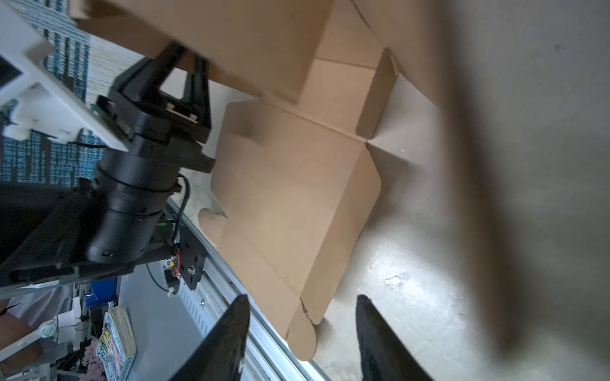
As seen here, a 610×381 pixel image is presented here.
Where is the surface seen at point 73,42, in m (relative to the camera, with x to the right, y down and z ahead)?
(-0.467, -0.279, 0.437)

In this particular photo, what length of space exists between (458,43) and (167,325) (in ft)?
1.880

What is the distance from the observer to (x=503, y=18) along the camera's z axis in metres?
0.123

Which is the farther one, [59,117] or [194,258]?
[194,258]

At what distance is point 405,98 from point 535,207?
9.5cm

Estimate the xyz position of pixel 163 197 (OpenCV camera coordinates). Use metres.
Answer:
(-0.131, 0.008, 0.204)

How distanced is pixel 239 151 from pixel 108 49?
477mm

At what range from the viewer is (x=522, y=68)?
118 mm

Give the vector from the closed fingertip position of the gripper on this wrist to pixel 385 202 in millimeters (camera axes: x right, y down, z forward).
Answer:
(64, -41, 69)

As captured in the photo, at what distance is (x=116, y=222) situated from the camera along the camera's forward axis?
0.184m

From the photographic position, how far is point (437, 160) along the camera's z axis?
14.3 centimetres

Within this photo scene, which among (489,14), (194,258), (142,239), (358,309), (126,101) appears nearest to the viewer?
(358,309)

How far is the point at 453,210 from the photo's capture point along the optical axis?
13.8 centimetres

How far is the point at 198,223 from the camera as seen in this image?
1.159 ft

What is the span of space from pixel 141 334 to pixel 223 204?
48.1cm

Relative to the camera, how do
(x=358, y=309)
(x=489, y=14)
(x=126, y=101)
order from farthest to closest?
(x=126, y=101) > (x=489, y=14) > (x=358, y=309)

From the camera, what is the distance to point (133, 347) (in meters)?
0.537

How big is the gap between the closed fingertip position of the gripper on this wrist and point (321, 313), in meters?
0.119

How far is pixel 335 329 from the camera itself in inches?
7.51

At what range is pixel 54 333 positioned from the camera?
0.946m

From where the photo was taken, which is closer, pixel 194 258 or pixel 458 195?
pixel 458 195

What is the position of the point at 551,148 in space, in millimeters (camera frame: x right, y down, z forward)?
(130, -20, 112)

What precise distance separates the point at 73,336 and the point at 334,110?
1503 mm

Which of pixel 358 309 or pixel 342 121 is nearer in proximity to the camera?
pixel 358 309

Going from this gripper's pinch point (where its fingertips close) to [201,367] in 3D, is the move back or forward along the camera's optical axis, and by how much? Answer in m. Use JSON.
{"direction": "back", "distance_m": 0.036}

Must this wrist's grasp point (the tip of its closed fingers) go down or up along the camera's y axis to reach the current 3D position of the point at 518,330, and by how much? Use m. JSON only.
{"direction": "down", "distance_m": 0.023}

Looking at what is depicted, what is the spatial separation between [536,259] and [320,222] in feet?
0.448
